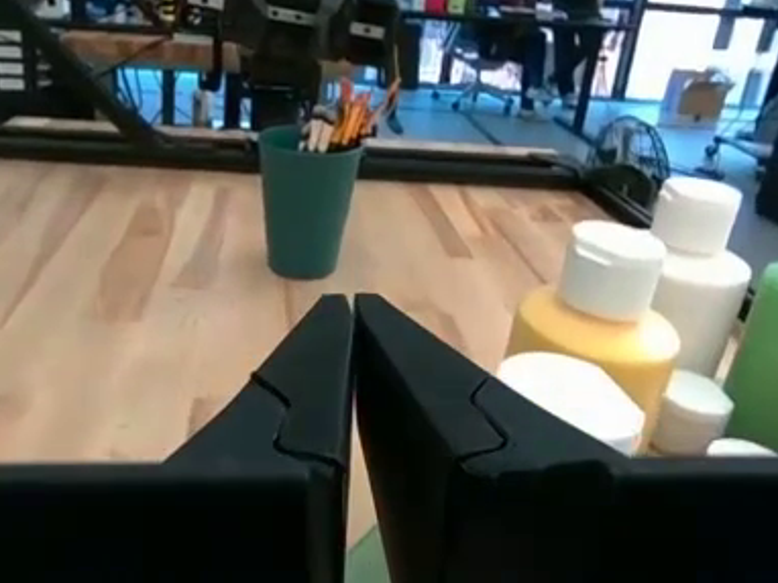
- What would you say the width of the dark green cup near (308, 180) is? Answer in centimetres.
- about 6.4 centimetres
